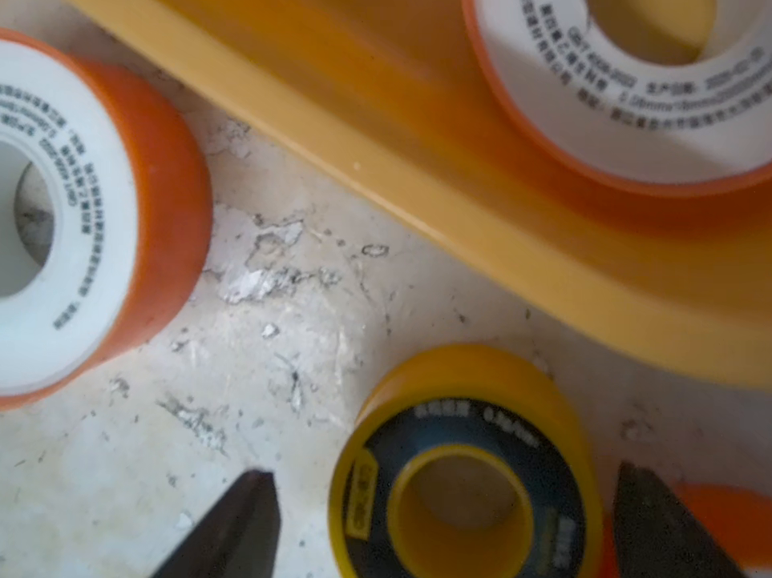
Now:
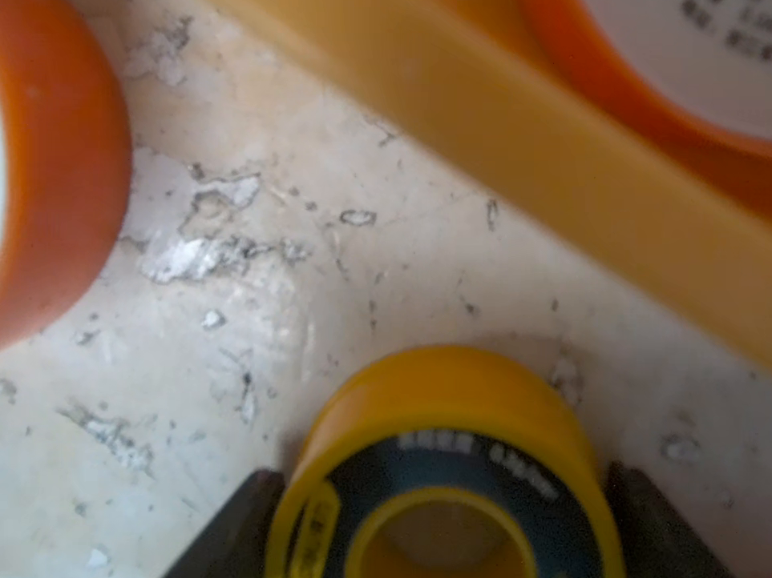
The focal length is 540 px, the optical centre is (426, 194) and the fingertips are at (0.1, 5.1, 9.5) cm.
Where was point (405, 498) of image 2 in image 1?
[424, 455]
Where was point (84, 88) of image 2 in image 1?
[182, 163]
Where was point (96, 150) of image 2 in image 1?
[188, 207]
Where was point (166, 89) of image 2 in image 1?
[236, 160]
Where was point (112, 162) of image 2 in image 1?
[199, 215]
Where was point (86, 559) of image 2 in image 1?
[175, 522]
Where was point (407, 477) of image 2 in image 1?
[424, 439]
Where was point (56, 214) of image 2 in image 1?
[162, 253]
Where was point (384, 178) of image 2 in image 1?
[393, 220]
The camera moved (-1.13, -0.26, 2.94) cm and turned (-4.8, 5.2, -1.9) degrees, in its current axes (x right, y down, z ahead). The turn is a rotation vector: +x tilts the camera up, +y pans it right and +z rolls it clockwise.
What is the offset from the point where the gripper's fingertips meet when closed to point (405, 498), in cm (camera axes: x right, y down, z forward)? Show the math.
Match in image 1: (424, 455)
Lens distortion: small
Corrected for the turn = (424, 455) rotated by (4.8, -5.2, 1.9) degrees = (368, 401)
Parallax in y = 401 − 498 = -97 px
Pixels from centre = 401 − 194 = 207 px
Depth = (focal length × move down − pixels from centre × move ahead) ÷ parallax = (540 × (-0.26) − 207 × 2.94) ÷ (-97) = (-140.4 − 608.58) ÷ (-97) = -748.98 ÷ (-97) = 7.7 cm
Right of the camera ≈ -0.3 cm
Down from the camera ≈ 4.1 cm
Offset = (right, down, depth) − fingertips = (-0.3, 4.1, 7.7) − (0.1, 5.1, 9.5) = (-0.4, -1.0, -1.8) cm
If I closed now, would that point be between the fingertips? maybe
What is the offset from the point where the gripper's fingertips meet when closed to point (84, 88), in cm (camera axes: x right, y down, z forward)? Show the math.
Match in image 1: (182, 163)
Lens distortion: small
Corrected for the turn = (182, 163) rotated by (4.8, -5.2, 1.9) degrees = (120, 105)
Parallax in x = 120 − 84 = 36 px
Pixels from centre = 120 − 426 = -306 px
Depth = (focal length × move right − pixels from centre × move ahead) ÷ parallax = (540 × (-1.13) − (-306) × 2.94) ÷ 36 = (-610.2 − (-899.64)) ÷ 36 = 289.44 ÷ 36 = 8.0 cm
Right of the camera = (x − centre x) × depth ÷ focal length = (84 − 426) × 8.0 ÷ 540 = -5.1 cm
Down from the camera = (y − centre y) × depth ÷ focal length = (88 − 194) × 8.0 ÷ 540 = -1.6 cm
Offset = (right, down, depth) − fingertips = (-5.1, -1.6, 8.0) − (0.1, 5.1, 9.5) = (-5.2, -6.7, -1.5) cm
If I closed now, would that point be between the fingertips? no
